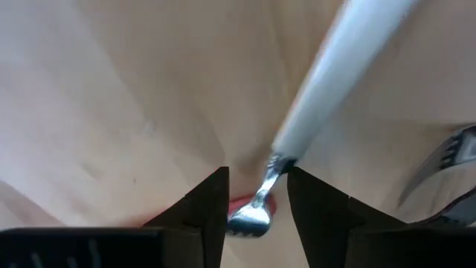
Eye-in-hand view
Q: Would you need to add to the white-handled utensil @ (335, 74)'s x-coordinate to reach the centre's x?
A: No
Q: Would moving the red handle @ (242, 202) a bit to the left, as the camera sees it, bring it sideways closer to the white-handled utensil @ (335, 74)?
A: No
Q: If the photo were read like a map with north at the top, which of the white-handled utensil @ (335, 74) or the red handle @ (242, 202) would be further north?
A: The white-handled utensil
